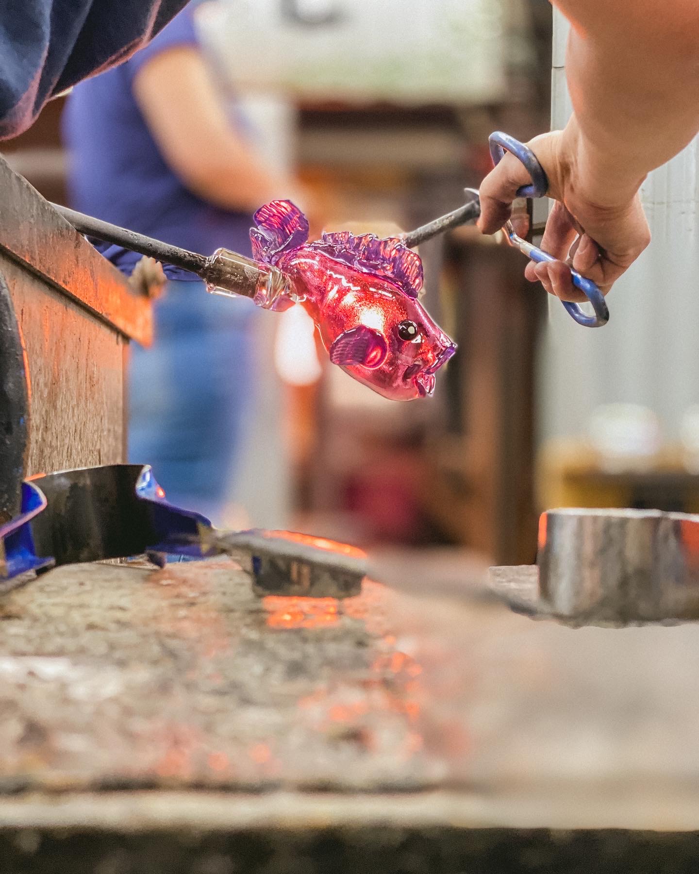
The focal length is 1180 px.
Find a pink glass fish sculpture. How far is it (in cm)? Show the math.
Pixel: (358, 300)
Opposite edges: (266, 205), (433, 389)
Size in the image = √((433 − 266)² + (389 − 205)²) = 248 px
Physical size ≈ 15.0 cm
Depth = focal length × physical size / size in the image = 1180 × 15.0 / 248 = 71.4 cm
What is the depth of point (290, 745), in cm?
48.2
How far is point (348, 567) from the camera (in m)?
0.612
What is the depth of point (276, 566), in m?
0.613
